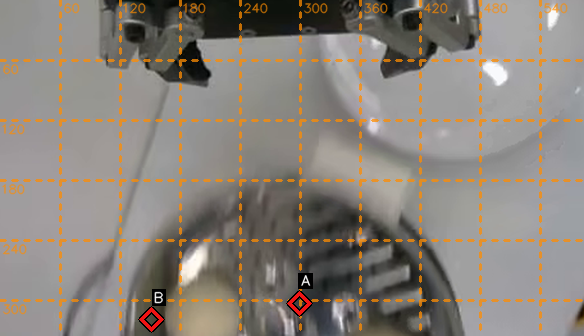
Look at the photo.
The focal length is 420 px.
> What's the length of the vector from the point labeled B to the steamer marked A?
Just about 14.0 centimetres.
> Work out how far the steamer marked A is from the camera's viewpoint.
41.4 centimetres.
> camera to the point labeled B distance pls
The point labeled B sits about 40.4 centimetres away.
